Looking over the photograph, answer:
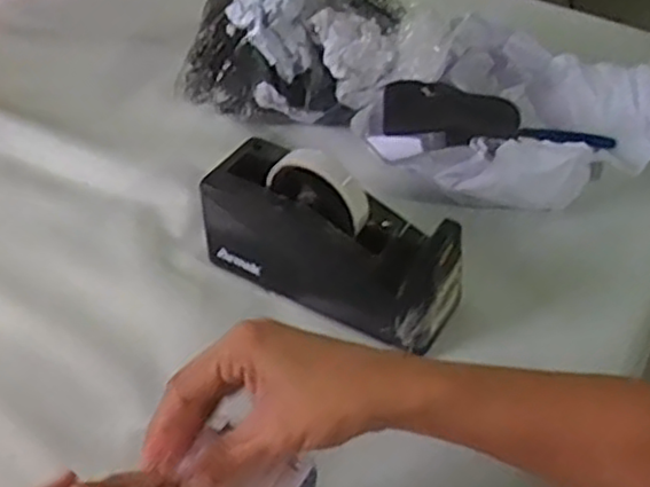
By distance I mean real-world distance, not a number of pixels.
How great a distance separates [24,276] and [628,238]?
52.6 cm

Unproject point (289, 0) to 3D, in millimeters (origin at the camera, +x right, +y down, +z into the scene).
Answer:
(-32, -223, 707)

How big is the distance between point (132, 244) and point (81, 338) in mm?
103

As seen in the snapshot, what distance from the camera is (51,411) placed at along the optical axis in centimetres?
55.3

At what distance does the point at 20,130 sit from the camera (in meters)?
0.76

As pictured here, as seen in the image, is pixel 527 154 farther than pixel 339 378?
Yes

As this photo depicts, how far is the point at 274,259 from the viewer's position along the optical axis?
60.5cm

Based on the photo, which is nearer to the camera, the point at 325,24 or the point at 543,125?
the point at 325,24

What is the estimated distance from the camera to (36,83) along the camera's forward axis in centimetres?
83.9

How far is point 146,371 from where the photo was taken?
57.4 centimetres

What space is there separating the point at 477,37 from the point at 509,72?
5.3 centimetres

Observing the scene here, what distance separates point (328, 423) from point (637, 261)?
1.444ft

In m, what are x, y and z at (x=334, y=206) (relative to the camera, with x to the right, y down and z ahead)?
(0.007, -0.027, 0.570)

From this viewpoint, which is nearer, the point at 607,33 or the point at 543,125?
the point at 543,125

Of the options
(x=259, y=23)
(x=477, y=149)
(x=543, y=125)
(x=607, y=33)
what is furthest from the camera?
(x=607, y=33)

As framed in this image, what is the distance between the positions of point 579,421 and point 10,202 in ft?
1.75

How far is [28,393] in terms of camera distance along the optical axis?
0.56 meters

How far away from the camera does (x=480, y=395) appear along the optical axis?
0.36 meters

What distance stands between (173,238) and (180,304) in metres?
0.08

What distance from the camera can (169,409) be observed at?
1.201 feet

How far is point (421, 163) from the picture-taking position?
0.66 m

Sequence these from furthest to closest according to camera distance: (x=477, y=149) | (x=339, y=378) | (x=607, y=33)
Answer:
(x=607, y=33)
(x=477, y=149)
(x=339, y=378)

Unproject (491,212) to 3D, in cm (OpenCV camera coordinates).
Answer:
(14.9, -2.8, 68.7)
